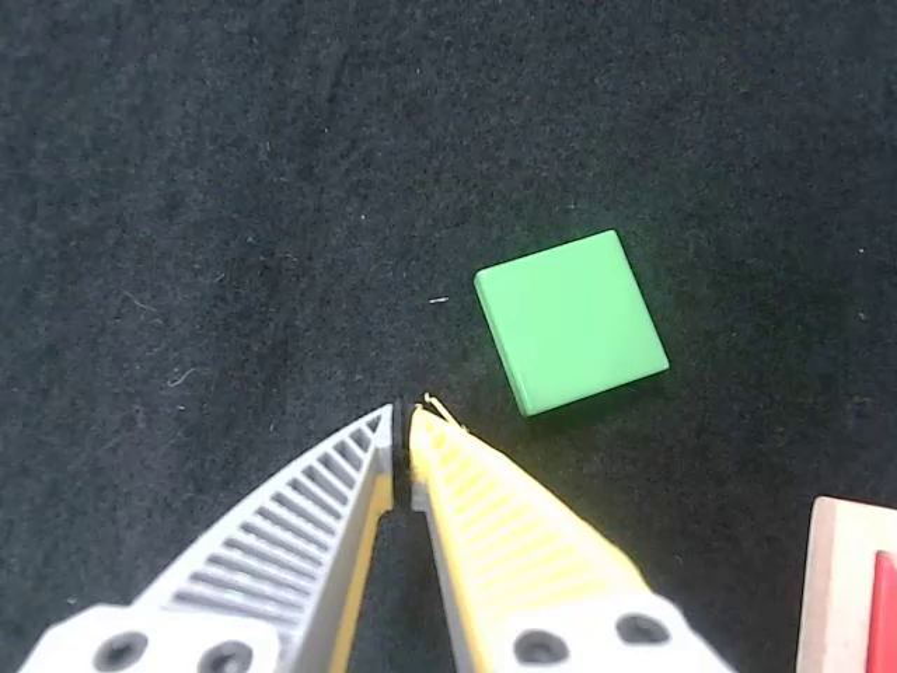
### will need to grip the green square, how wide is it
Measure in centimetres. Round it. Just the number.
4

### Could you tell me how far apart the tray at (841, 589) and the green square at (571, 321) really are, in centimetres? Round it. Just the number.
8

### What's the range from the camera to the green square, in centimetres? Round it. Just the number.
14

